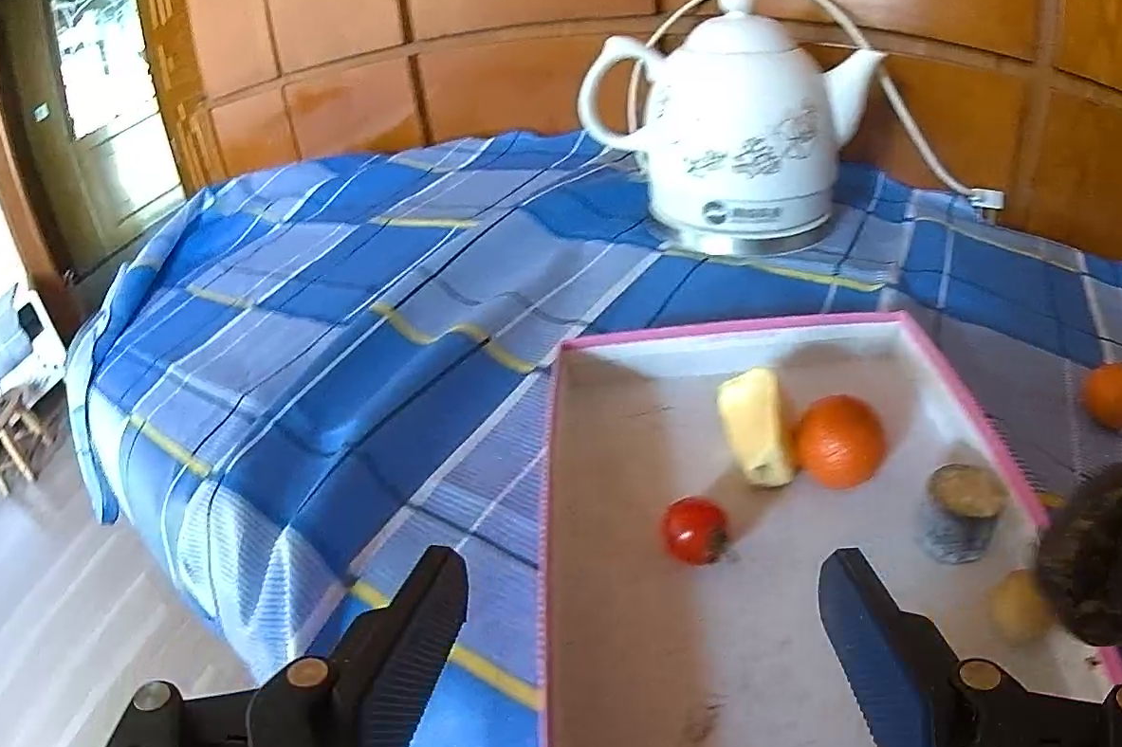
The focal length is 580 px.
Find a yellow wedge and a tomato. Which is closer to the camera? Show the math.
Yellow wedge: pixel (756, 425), depth ≈ 23.5 cm
Tomato: pixel (696, 531), depth ≈ 20.7 cm
Compare the depths: 20.7 < 23.5
Answer: tomato
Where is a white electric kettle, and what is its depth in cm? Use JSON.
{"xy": [742, 145], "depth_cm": 36.6}
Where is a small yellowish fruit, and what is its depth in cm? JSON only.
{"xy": [1017, 605], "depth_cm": 16.8}
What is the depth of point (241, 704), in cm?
6.4
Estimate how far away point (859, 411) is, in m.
0.229
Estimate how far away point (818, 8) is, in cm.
44.4
